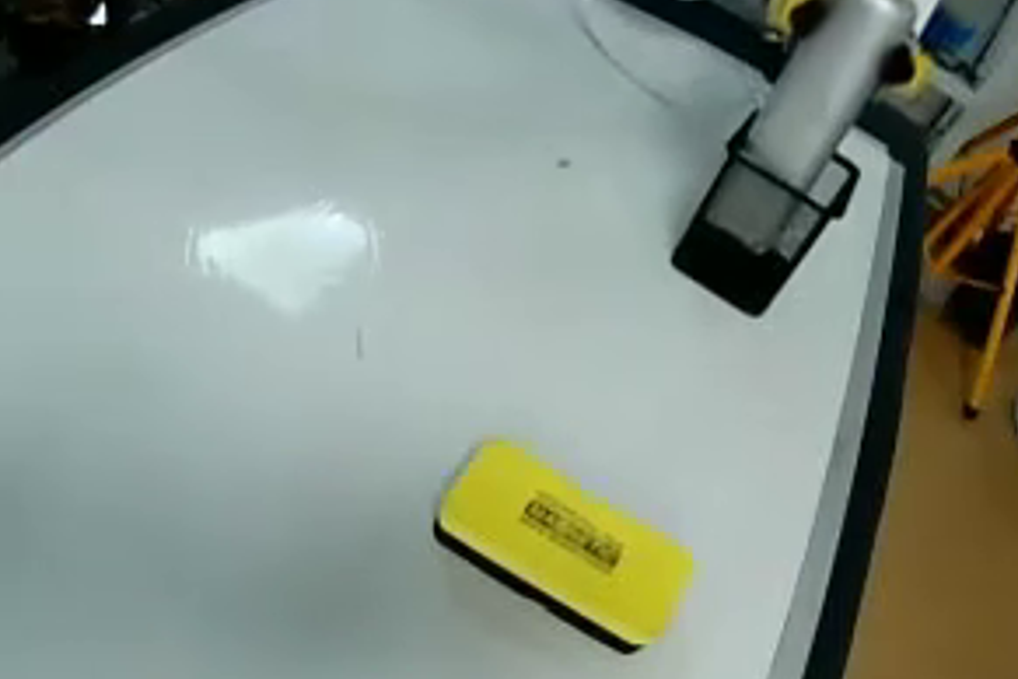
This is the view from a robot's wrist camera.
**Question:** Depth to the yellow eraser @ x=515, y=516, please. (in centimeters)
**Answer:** Approx. 31.2 centimeters

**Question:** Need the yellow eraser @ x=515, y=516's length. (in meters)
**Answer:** Approx. 0.108 meters

